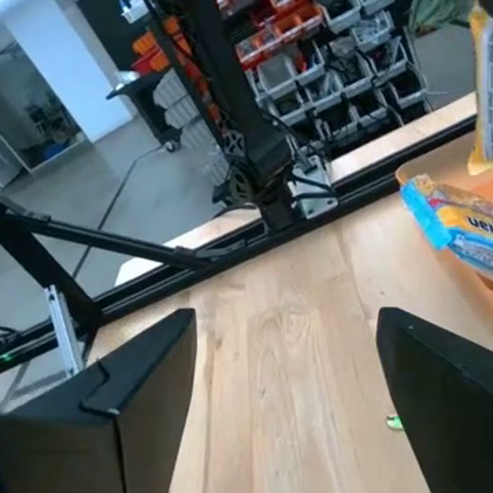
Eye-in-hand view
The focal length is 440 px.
- Am I to the right of the blue-edged packet near x=482, y=236, meaning I should slide left? (yes/no)
= no
- Forward gap along the tool axis between gripper tips and the blue-edged packet near x=482, y=236? (in metres) No need to be exact. Just the number.
= 0.23
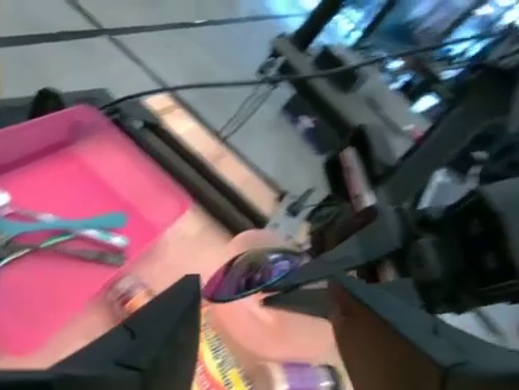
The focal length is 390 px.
- Am I to the right of the pink tray near x=69, y=178, meaning I should slide left? (yes/no)
= yes
- Forward gap along the tool axis between gripper tips and the pink tray near x=69, y=178? (in metres) No need to be exact. Just the number.
= 0.36
